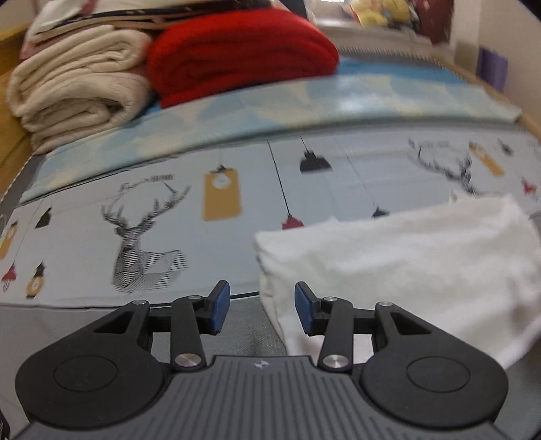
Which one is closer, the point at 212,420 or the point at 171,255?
the point at 212,420

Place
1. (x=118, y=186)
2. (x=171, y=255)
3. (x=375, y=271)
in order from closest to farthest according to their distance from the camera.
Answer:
1. (x=375, y=271)
2. (x=171, y=255)
3. (x=118, y=186)

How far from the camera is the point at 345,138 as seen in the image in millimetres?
482

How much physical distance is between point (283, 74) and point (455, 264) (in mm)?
670

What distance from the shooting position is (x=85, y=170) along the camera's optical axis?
0.511 metres

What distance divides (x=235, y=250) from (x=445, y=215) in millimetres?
333

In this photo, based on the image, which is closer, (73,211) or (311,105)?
(73,211)

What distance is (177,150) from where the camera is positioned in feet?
1.645

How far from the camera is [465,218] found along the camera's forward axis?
12.52 inches

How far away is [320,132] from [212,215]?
295mm

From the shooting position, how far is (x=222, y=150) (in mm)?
489

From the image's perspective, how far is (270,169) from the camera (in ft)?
1.428

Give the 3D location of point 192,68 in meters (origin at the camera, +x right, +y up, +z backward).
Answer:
(-0.204, 0.447, -0.593)

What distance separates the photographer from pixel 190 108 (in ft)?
2.102

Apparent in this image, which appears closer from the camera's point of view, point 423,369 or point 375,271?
point 423,369

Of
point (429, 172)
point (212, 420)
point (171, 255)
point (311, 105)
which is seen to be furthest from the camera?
point (311, 105)

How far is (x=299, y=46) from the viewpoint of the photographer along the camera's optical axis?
573mm

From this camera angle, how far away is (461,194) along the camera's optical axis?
0.354m

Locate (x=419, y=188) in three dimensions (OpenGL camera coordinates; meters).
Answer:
(0.267, 0.065, -0.374)

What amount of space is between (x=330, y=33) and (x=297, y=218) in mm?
1127

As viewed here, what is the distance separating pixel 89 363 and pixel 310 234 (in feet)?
0.924

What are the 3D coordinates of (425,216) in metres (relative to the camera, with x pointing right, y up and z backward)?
(0.249, 0.015, -0.333)

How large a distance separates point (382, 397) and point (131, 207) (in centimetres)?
46.1
